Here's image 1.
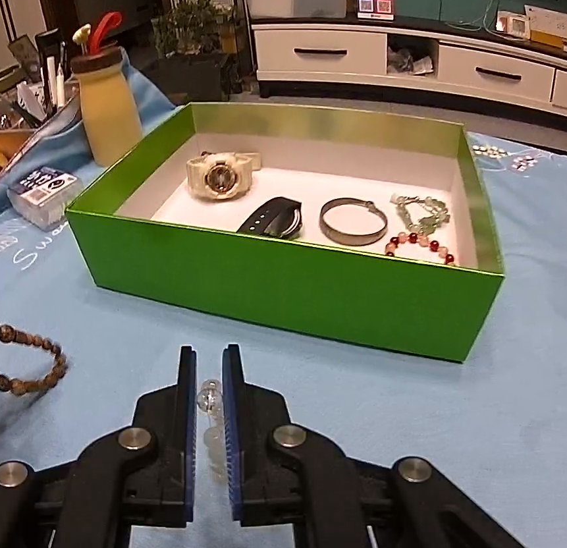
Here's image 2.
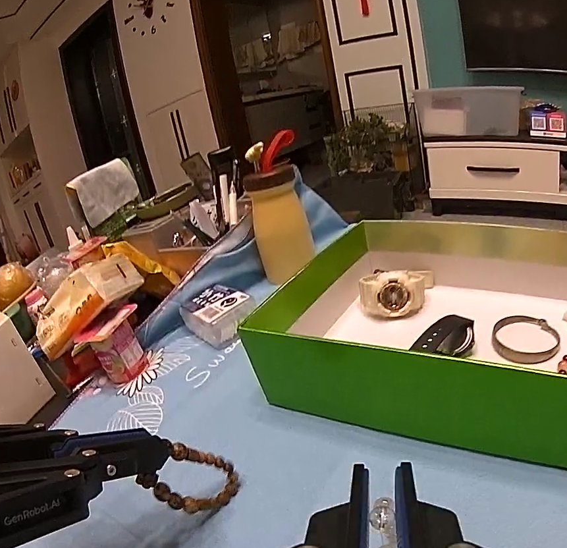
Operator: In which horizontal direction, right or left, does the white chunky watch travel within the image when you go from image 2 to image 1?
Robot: left
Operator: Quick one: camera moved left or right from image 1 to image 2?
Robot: left
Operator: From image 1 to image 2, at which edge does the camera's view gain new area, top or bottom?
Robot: top
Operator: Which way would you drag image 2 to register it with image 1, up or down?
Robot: up
